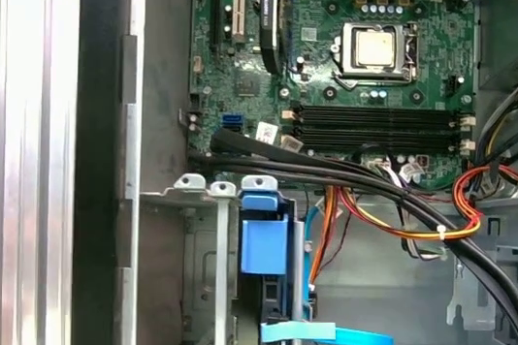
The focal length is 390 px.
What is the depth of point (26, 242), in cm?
34.3
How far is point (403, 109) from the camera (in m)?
0.324
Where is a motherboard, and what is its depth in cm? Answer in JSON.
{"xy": [341, 71], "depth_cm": 32.5}
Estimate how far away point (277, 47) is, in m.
0.272
